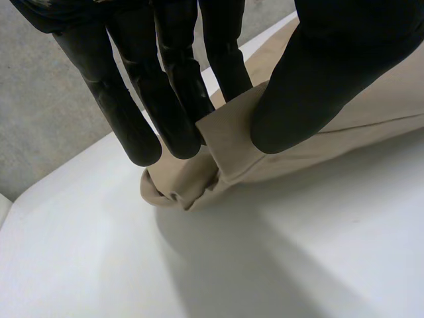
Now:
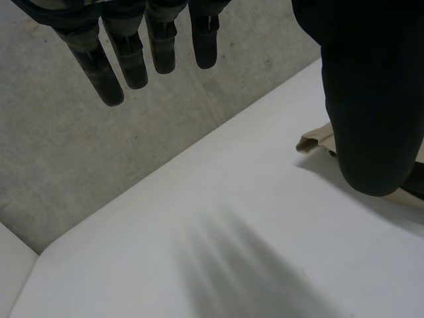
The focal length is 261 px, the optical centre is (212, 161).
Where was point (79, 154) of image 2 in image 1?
[51, 94]
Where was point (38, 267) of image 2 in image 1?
[14, 212]
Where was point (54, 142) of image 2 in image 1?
[20, 79]
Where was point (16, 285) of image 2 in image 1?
out of view
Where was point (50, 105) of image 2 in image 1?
[10, 32]
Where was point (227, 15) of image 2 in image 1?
out of view
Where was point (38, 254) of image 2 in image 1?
[12, 201]
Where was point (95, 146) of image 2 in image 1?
[69, 85]
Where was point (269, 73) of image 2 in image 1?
[258, 14]
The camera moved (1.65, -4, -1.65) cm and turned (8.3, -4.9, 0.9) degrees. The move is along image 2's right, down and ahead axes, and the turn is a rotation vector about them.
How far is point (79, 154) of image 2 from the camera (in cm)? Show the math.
Match in image 1: (51, 94)
Lens distortion: small
Without the rotation = (51, 94) rotated by (-8.3, 4.9, -0.9) degrees = (83, 137)
Shift in y = 137 - 154 = -17 px
Pixels from centre = 137 - 161 = -24 px
Depth = (focal length * move down - pixels from centre * move ahead) / shift = (261 * (-4) - (-24) * (-1.65)) / (-17) = (-1044 - 39.6) / (-17) = -1083.6 / (-17) = 63.7 cm
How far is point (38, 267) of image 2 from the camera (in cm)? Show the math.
Match in image 1: (14, 212)
Lens distortion: small
Without the rotation = (14, 212) rotated by (-8.3, 4.9, -0.9) degrees = (41, 251)
Shift in y = 251 - 267 = -16 px
Pixels from centre = 251 - 161 = 90 px
Depth = (focal length * move down - pixels from centre * move ahead) / shift = (261 * (-4) - 90 * (-1.65)) / (-16) = (-1044 - (-148.5)) / (-16) = -895.5 / (-16) = 56.0 cm
